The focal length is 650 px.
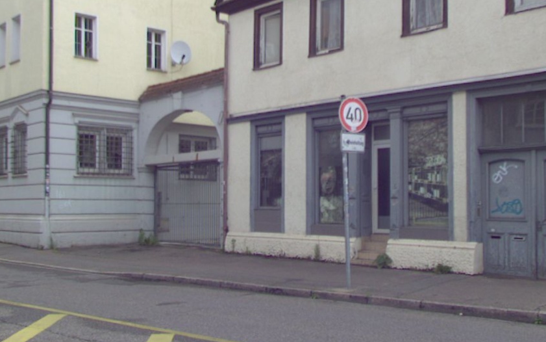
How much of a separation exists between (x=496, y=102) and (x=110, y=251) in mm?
11129

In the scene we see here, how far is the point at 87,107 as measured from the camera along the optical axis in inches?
780

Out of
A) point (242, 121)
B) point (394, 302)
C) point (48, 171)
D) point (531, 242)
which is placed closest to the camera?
point (394, 302)

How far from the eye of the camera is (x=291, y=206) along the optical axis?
52.2ft

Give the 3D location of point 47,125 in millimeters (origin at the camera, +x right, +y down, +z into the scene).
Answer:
(-6648, -1301, 18987)

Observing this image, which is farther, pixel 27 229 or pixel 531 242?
pixel 27 229

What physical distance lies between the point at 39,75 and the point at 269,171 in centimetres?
758

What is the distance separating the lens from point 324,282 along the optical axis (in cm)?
1172

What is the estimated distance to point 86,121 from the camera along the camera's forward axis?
19.9 metres

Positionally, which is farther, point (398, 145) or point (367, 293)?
point (398, 145)

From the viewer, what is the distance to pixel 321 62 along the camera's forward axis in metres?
15.4

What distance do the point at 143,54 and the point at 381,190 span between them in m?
10.0

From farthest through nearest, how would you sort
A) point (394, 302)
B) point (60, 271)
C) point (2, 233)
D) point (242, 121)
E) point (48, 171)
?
point (2, 233)
point (48, 171)
point (242, 121)
point (60, 271)
point (394, 302)

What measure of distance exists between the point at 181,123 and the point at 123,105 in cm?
219

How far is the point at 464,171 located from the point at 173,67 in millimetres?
12065

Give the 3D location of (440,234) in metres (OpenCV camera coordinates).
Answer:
(3.33, 1.23, 12.98)

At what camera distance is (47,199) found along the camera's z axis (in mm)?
18903

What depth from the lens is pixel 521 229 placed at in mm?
12051

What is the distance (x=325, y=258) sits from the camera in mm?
14863

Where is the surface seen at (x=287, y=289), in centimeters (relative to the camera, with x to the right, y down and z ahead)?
(24, 197, 1111)

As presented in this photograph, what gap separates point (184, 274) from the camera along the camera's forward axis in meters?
13.1

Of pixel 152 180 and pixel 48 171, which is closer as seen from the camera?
pixel 48 171

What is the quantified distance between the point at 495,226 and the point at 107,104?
12.7m
